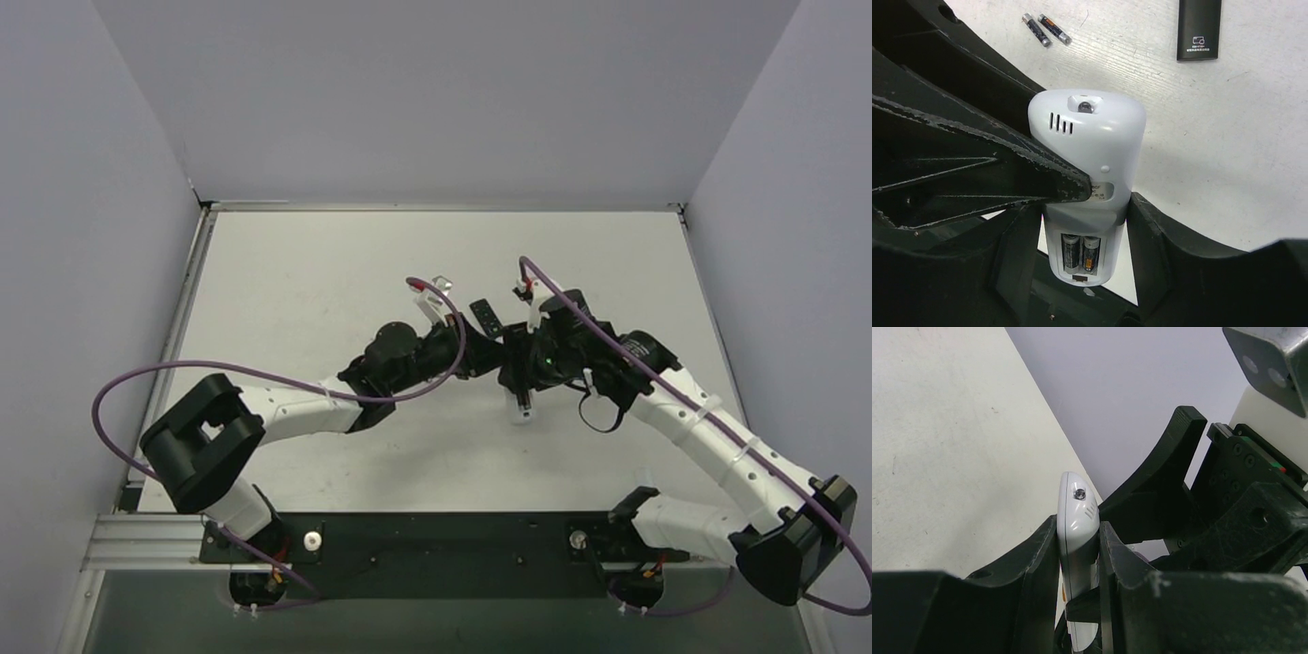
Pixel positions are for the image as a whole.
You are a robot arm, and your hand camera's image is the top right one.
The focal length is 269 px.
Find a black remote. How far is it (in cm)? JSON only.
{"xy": [1199, 28], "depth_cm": 26.2}
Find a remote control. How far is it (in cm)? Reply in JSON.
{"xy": [1089, 146], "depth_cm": 9.5}
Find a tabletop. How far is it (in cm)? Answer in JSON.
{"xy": [1226, 136], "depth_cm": 28.5}
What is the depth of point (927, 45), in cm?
9.8
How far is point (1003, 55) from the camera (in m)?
0.33
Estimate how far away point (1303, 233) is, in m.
0.28
